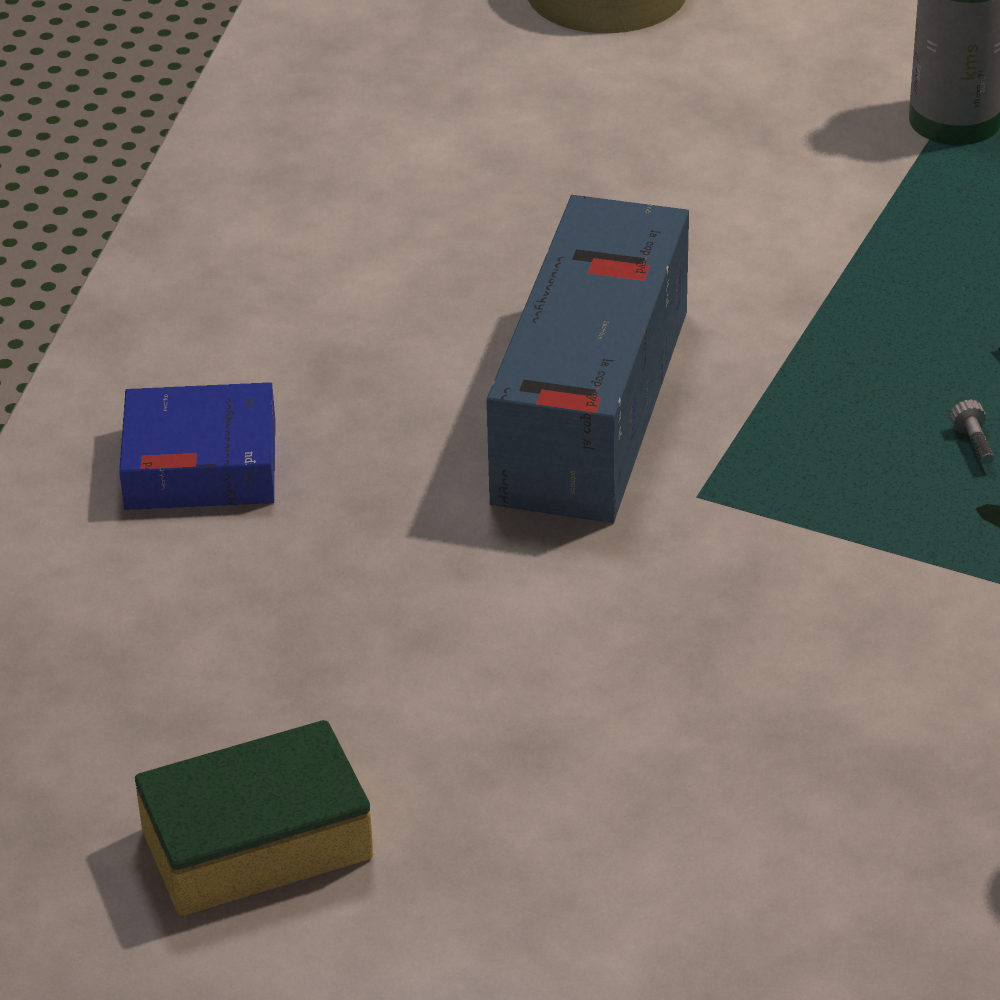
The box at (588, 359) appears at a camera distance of 1.68 metres.
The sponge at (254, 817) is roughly 0.07 metres across.
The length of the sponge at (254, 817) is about 0.11 metres.
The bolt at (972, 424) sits 1.72 metres from the camera.
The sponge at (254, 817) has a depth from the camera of 1.47 metres.
